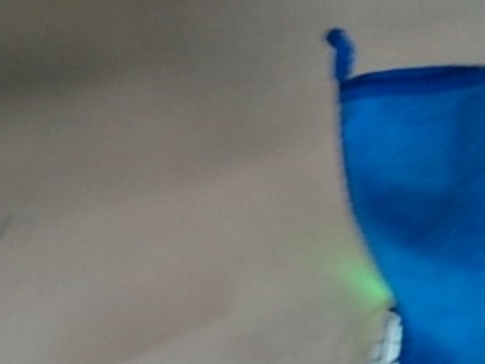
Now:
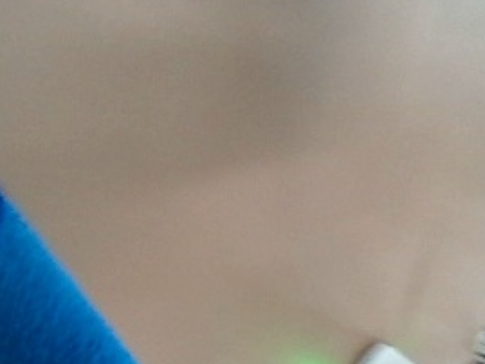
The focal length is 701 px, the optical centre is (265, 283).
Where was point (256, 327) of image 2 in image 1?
[294, 231]
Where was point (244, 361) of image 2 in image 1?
[278, 268]
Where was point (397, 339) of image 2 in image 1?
hidden
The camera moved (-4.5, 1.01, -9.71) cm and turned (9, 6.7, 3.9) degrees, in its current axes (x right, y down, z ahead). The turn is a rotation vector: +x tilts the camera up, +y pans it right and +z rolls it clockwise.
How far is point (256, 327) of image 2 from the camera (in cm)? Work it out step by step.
Same point in image 1: (294, 231)
Lens distortion: small
Corrected for the turn = (294, 231) rotated by (-9, -6.7, -3.9) degrees = (212, 342)
Parallax in x = 212 - 256 = -44 px
Pixels from centre = 212 - 265 = -53 px
Depth = (focal length * move right - pixels from centre * move ahead) / parallax = (701 * (-4.5) - (-53) * (-9.71)) / (-44) = (-3154.5 - 514.63) / (-44) = -3669.13 / (-44) = 83.4 cm
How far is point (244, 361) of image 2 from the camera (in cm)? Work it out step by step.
Same point in image 1: (278, 268)
Lens distortion: small
Corrected for the turn = (278, 268) rotated by (-9, -6.7, -3.9) degrees = (198, 381)
Parallax in x = 198 - 244 = -46 px
Pixels from centre = 198 - 265 = -67 px
Depth = (focal length * move right - pixels from centre * move ahead) / parallax = (701 * (-4.5) - (-67) * (-9.71)) / (-46) = (-3154.5 - 650.57) / (-46) = -3805.07 / (-46) = 82.7 cm
